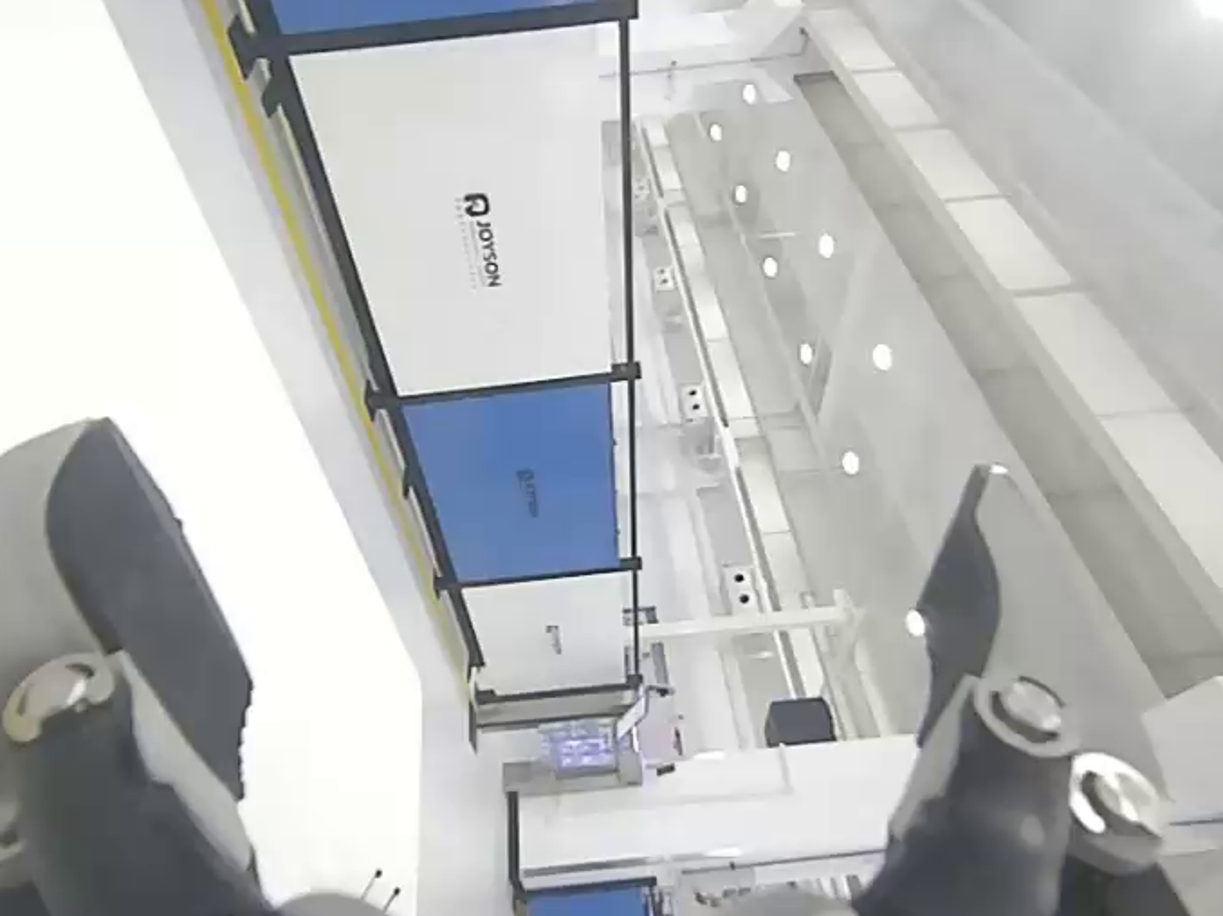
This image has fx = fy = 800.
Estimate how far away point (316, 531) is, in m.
0.658
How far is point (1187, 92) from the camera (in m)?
3.150
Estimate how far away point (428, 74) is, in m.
1.738
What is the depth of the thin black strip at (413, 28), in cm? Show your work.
True size ≈ 86.9 cm
Endpoints: (237, 47), (637, 5)
Apparent size = √((637 - 237)² + (47 - 5)²) = 402 px
Distance from the camera = focal length · true size / apparent size = 800 · 86.9 / 402 = 172.9 cm
